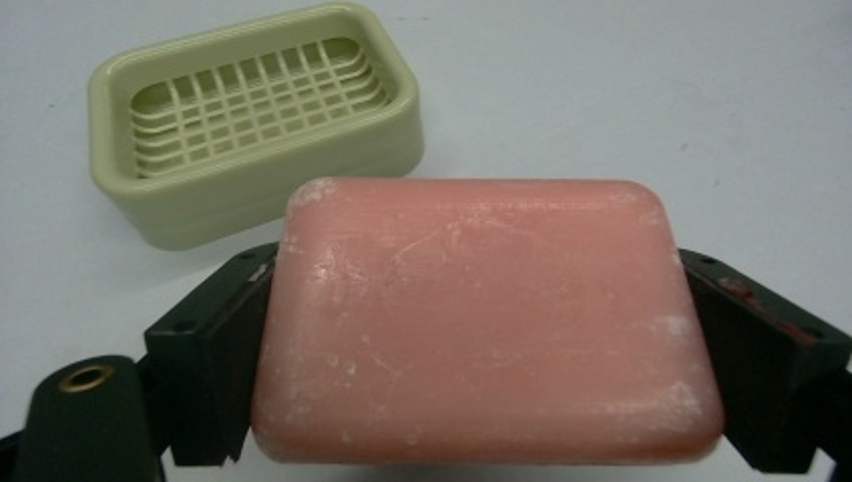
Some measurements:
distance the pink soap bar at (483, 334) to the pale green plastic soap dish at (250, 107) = 16.3 centimeters
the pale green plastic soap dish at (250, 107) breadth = 11.8 centimeters
